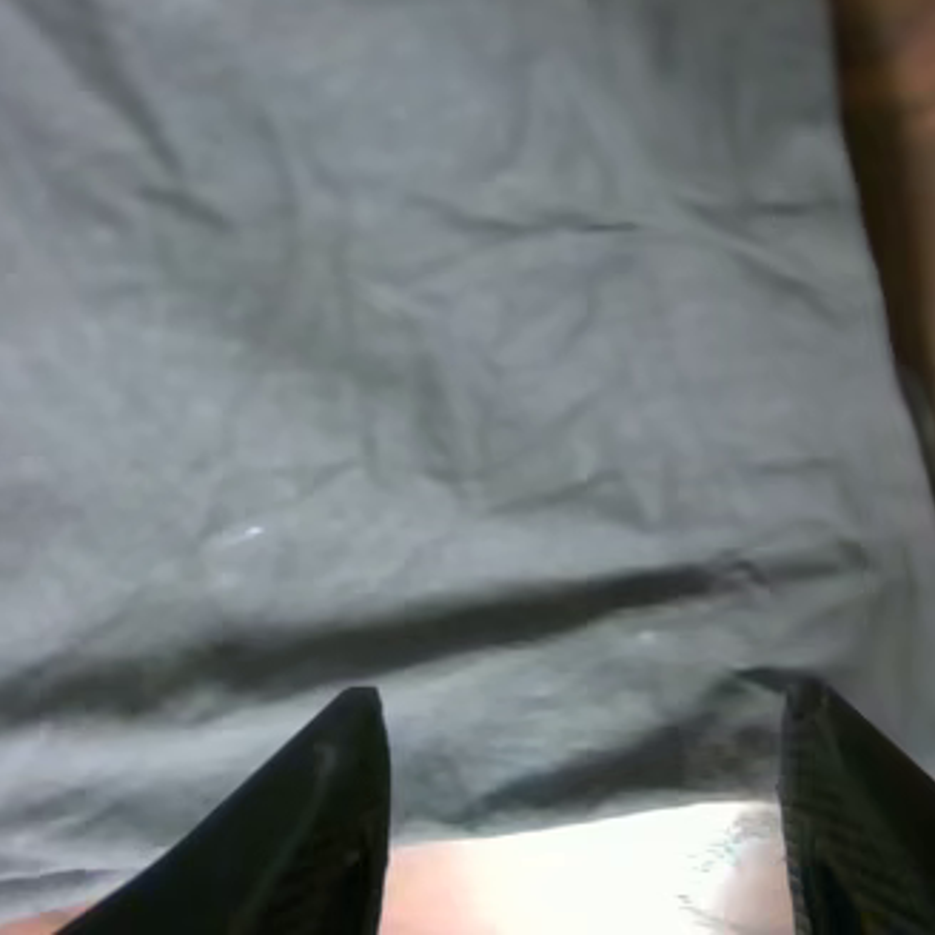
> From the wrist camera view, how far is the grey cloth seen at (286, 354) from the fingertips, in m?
0.179 m
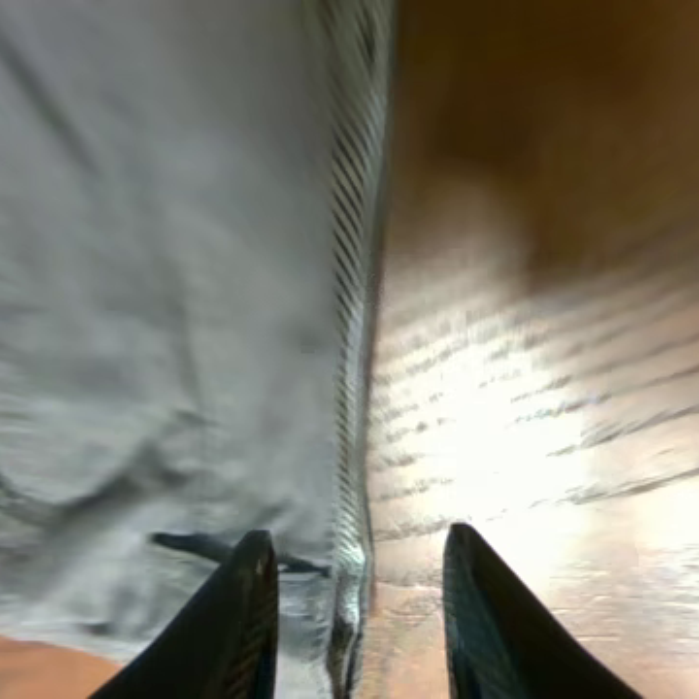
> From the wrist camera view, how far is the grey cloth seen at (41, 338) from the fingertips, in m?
0.121 m
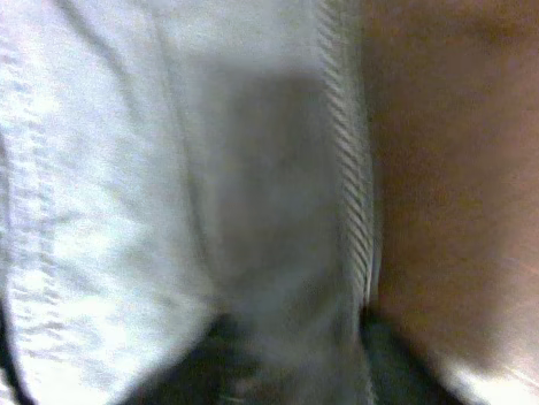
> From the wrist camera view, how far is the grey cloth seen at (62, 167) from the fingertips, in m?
0.098 m
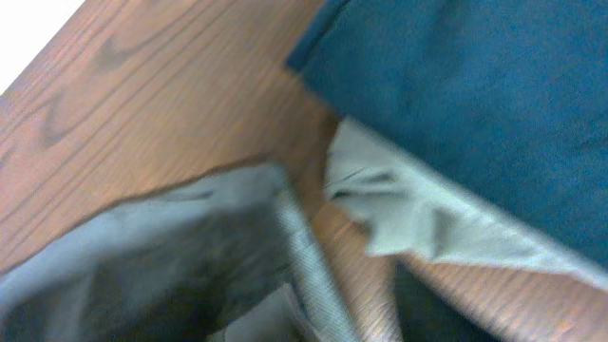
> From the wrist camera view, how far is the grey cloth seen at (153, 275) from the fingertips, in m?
0.184 m
